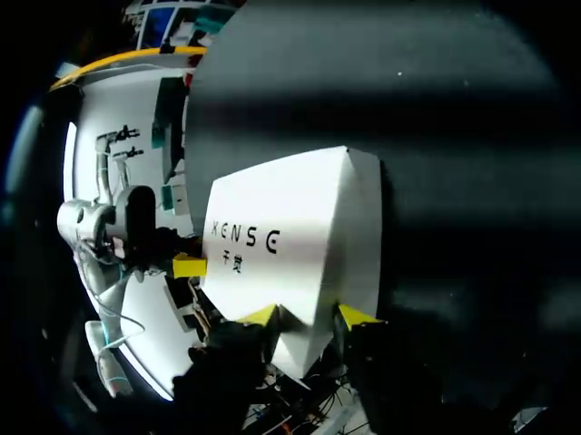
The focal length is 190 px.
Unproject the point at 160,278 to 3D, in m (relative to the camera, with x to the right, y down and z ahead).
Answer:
(-2.385, 0.767, 2.439)

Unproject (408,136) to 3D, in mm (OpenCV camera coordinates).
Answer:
(72, -66, 103)

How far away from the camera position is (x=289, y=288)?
4.15 inches

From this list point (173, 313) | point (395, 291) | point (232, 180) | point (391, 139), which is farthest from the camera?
point (173, 313)

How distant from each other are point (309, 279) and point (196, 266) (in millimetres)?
158

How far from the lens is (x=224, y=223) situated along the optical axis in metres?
0.179

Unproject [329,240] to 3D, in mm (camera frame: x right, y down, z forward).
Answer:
(12, 4, 91)

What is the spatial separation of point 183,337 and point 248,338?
4.034 m

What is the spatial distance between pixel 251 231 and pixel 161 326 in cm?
378.1

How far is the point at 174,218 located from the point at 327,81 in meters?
2.960

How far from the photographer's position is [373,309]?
0.135 metres

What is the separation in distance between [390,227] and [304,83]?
0.529ft

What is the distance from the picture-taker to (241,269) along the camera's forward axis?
0.480 ft

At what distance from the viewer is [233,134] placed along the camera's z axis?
0.876 ft

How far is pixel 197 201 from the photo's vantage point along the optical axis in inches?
19.98

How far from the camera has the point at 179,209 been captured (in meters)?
2.275

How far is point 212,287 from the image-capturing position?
0.187m

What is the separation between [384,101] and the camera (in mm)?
106

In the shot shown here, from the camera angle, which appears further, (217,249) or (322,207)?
(217,249)

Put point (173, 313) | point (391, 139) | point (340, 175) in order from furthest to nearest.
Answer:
point (173, 313)
point (391, 139)
point (340, 175)

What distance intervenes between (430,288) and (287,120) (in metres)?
0.208

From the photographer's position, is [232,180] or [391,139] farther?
[232,180]
